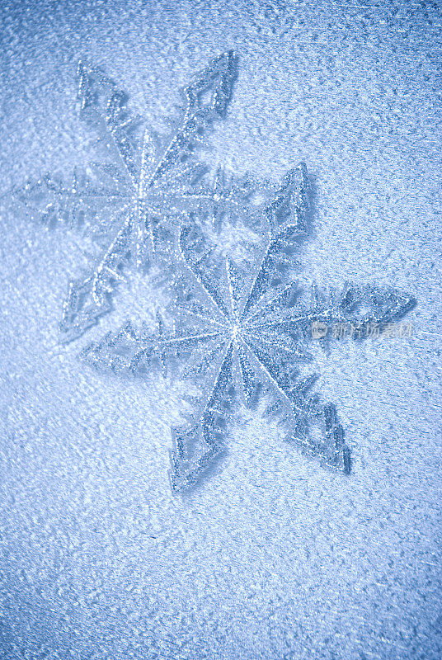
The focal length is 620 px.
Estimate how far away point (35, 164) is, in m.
0.20
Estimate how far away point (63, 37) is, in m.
0.19
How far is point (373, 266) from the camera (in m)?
0.17
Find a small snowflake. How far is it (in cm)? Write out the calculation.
Location: (131, 182)
Endpoints: (62, 338), (230, 51)
Apparent size = √((230 - 62)² + (338 - 51)²) = 333 px
Real size ≈ 9.7 cm
Depth = focal length × real size / apparent size = 620 × 9.7 / 333 = 18.1 cm
